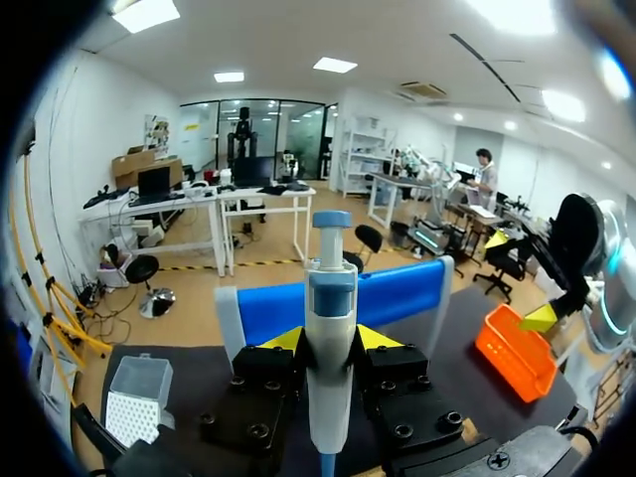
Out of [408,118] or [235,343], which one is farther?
[408,118]

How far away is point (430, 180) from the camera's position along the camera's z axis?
7.989ft

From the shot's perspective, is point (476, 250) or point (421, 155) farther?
point (476, 250)

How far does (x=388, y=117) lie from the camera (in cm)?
420.7

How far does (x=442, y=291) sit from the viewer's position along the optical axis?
0.267m

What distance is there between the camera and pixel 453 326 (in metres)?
0.489

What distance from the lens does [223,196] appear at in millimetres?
1420

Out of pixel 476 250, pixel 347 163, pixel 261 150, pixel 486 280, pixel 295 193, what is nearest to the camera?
pixel 295 193

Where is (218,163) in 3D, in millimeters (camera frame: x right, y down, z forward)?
(-2900, -2241, 4726)

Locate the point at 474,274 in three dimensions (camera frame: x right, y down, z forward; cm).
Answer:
(184.4, 33.6, 217.9)

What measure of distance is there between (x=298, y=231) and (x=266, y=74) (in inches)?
134.15

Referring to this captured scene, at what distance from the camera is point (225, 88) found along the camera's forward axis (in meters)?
3.677

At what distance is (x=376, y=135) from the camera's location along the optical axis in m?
4.296

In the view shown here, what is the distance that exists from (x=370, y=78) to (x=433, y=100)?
155.5cm

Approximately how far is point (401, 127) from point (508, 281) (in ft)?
13.921

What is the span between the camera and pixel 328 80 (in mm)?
3528

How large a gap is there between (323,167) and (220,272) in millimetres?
4699
